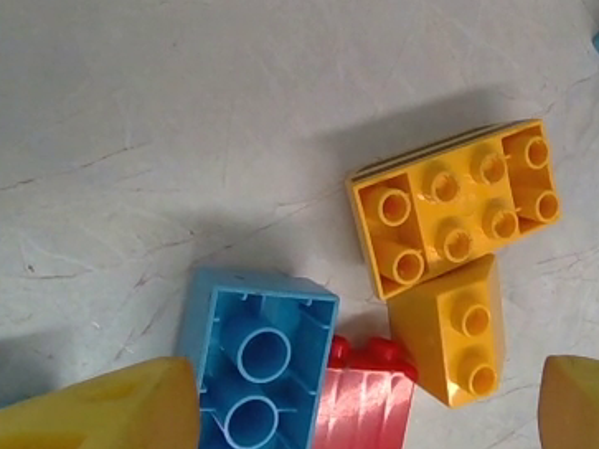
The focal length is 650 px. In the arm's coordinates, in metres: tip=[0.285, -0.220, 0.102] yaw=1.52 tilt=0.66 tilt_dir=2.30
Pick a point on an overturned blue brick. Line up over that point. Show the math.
Overturned blue brick: pixel (248, 401)
Where the gripper would land: (233, 299)
Gap right in the picture ~ 0.004 m
Gap up in the picture ~ -0.025 m
Picture right, in the arm's axes = (cos(yaw), sin(yaw)) = (cos(1.52), sin(1.52)) = (0.051, 0.999)
Picture up, in the arm's axes = (-sin(yaw), cos(yaw)) = (-0.999, 0.051)
Move = gap right * picture right + gap up * picture up = 0.004 * (0.051, 0.999) + (-0.025) * (-0.999, 0.051) = (0.025, 0.003) m
Goal = tip + move = (0.285, -0.220) + (0.025, 0.003) = (0.310, -0.217) m
Length of the move = sqrt(0.025**2 + 0.003**2) = 0.025 m
Lined up to begin with (within 0.02 m)? 0.025 >= 0.02, so no
